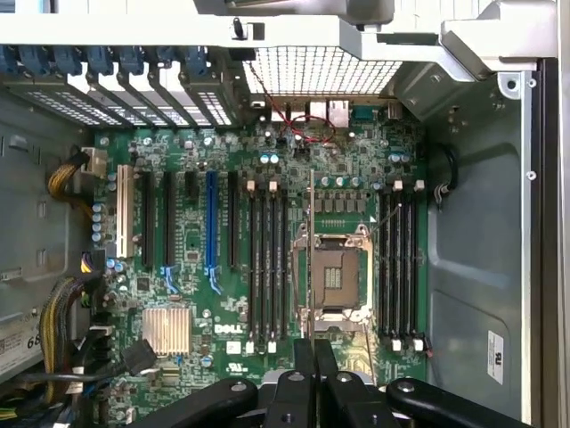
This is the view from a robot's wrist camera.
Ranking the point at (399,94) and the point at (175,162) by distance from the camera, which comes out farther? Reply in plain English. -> Of the point at (399,94) and the point at (175,162), the one sitting further away is the point at (175,162).
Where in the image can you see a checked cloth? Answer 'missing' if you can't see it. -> missing
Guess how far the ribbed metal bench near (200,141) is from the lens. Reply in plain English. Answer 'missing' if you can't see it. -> missing
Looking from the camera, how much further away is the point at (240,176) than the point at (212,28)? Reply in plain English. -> Along the optical axis, the point at (240,176) is offset behind the point at (212,28) by 15.2 cm.
